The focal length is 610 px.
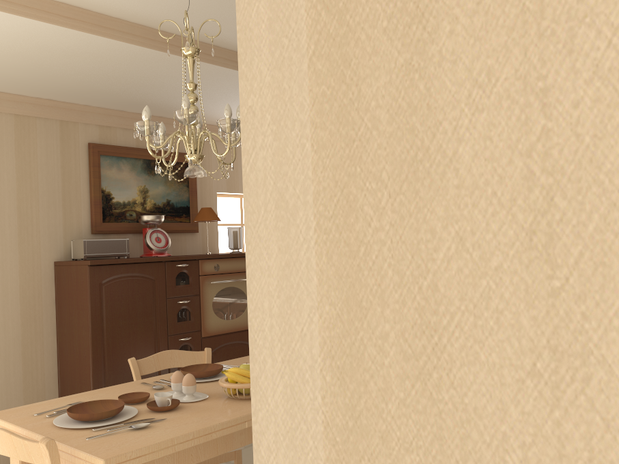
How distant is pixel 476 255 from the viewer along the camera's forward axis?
24cm

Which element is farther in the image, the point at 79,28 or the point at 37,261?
the point at 37,261

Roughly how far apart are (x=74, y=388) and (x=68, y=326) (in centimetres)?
43

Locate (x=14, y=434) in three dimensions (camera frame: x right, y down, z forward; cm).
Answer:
(-93, 64, 191)

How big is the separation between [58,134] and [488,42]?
462 cm

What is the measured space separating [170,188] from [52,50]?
1.90 meters

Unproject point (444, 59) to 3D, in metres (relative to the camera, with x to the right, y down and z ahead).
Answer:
(0.06, -0.07, 0.25)

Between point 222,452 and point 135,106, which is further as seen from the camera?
point 135,106

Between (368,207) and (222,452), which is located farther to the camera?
(222,452)

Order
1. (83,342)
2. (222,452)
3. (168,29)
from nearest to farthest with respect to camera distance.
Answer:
(222,452) < (168,29) < (83,342)

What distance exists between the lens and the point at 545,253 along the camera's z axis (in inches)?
8.8

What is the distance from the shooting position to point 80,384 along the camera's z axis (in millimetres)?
4101

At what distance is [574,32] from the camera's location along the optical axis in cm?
21

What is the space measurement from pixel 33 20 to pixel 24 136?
1559 millimetres

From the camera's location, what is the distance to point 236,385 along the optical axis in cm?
241

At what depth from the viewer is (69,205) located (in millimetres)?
4439

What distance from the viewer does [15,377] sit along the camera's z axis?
4103 millimetres

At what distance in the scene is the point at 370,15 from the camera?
27 centimetres

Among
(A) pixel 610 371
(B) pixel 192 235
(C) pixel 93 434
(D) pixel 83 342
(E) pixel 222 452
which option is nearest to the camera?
(A) pixel 610 371

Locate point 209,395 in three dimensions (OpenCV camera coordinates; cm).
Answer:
(-42, 69, 255)

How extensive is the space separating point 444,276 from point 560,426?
0.23 ft

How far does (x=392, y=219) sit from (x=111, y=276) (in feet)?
13.5

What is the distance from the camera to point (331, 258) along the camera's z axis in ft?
0.96
